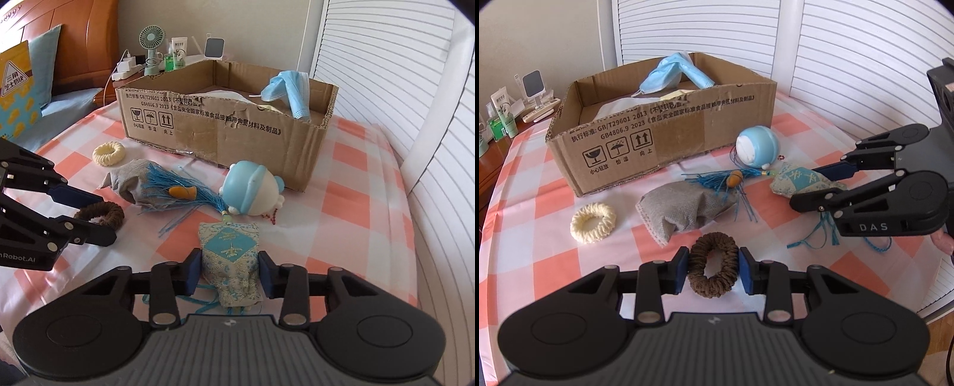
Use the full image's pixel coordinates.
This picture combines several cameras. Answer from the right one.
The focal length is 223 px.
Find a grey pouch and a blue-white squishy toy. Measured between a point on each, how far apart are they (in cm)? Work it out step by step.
Grey pouch: pixel (683, 207), depth ≈ 16.8 cm
Blue-white squishy toy: pixel (757, 144), depth ≈ 21.6 cm
Difference across the image ≈ 9.1 cm
Depth difference = 21.6 - 16.8 = 4.8 cm
Straight-line distance = sqrt(difference across the image^2 + depth difference^2) = sqrt(9.1^2 + 4.8^2) = 10.3 cm
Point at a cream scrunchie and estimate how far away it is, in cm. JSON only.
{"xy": [593, 222], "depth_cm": 18.5}
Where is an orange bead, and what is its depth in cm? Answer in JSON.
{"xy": [734, 178], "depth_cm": 19.9}
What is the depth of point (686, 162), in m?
0.25
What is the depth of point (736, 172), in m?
0.21
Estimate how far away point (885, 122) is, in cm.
32.7
